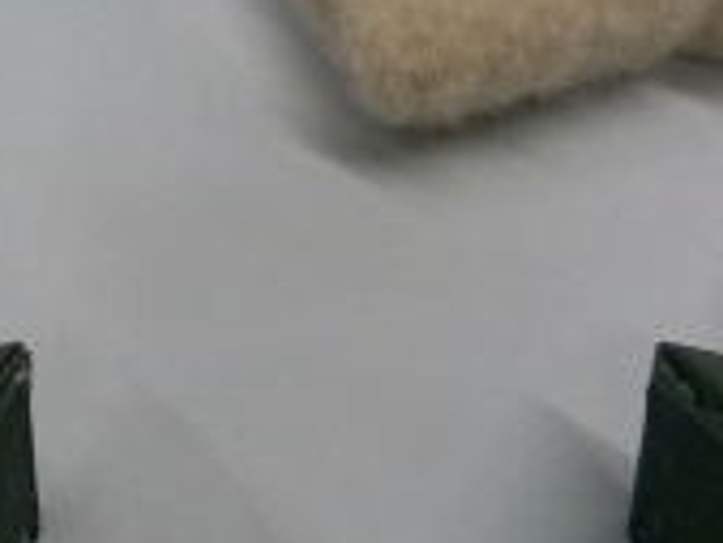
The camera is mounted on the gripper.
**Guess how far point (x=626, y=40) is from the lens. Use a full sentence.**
Seen from the camera, point (x=626, y=40) lies at a depth of 13.9 centimeters.

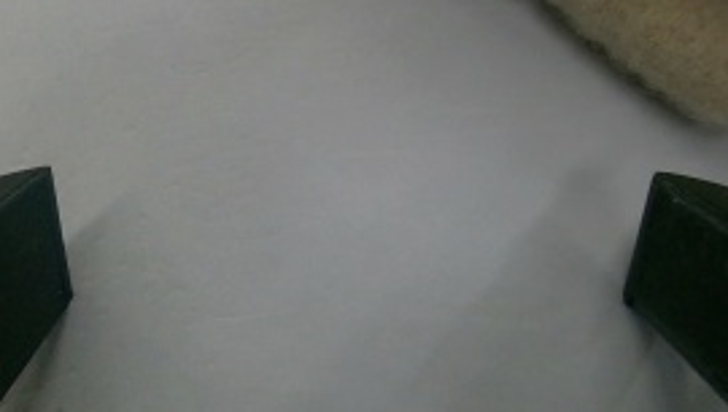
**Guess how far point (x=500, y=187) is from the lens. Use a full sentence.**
Seen from the camera, point (x=500, y=187) lies at a depth of 11.0 centimeters.

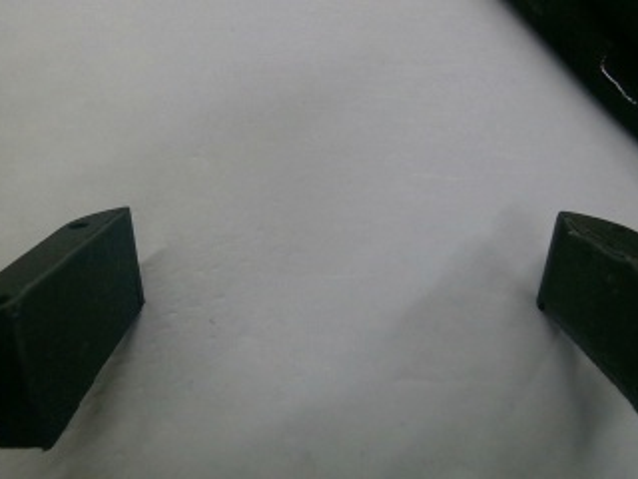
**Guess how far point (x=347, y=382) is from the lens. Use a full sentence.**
Seen from the camera, point (x=347, y=382) lies at a depth of 9.1 centimeters.

